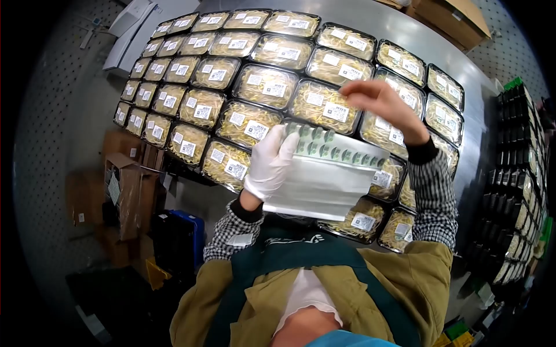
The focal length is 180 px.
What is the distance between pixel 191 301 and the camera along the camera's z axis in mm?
177

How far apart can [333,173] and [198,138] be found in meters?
0.425

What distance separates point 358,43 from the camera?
399 millimetres

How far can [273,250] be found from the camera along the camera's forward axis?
333mm

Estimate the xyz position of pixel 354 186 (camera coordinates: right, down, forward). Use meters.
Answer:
(0.136, 0.022, 0.347)

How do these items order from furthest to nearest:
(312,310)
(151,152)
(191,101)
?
(151,152), (191,101), (312,310)

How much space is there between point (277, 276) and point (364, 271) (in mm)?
146

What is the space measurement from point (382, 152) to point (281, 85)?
31.5 centimetres

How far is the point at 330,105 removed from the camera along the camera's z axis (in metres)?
0.426

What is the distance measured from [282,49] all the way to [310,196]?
421 mm

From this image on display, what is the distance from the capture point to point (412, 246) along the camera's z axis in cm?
24.3

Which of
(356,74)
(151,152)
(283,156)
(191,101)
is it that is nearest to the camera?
(283,156)

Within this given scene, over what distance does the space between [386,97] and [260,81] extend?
358 millimetres

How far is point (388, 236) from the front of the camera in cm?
42.4

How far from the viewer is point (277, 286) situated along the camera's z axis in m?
0.208

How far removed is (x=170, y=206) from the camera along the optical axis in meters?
1.649

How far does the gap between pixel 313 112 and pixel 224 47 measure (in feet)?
1.306

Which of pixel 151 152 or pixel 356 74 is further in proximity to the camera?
pixel 151 152

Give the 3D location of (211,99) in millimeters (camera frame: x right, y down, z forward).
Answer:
(-235, -237, 483)

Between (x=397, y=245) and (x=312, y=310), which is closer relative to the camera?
(x=312, y=310)

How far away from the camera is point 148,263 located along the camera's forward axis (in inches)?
55.33

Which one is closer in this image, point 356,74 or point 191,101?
point 356,74

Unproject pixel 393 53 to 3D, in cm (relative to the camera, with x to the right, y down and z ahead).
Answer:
(32.5, -37.5, 38.0)
